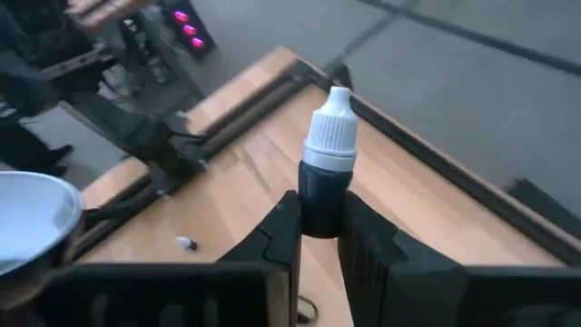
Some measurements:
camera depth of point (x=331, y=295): 42.7 cm.
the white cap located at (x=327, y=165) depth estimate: 9.3 cm.
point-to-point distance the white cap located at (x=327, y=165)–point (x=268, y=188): 48.2 cm.
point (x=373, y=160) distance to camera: 52.8 cm.
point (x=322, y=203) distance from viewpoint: 9.6 cm.
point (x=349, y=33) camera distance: 216.1 cm.
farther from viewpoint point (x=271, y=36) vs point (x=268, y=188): Point (x=271, y=36).
